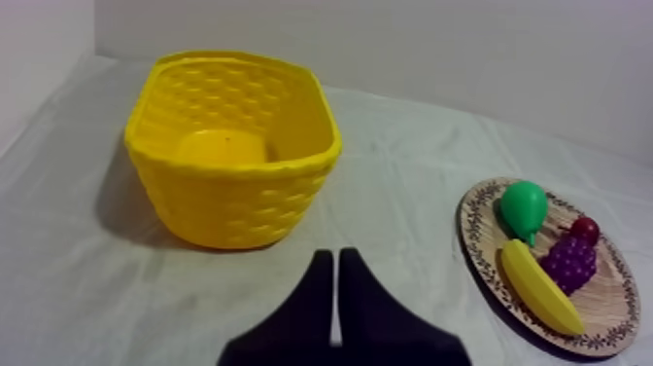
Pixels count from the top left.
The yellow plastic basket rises 112 millimetres from the table.
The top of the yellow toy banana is 43 millimetres above the table.
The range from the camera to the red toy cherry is 447 millimetres.
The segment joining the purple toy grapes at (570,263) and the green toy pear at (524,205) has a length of 106 millimetres.
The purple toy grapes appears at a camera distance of 373 millimetres.
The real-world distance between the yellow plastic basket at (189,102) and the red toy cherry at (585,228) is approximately 576 millimetres.
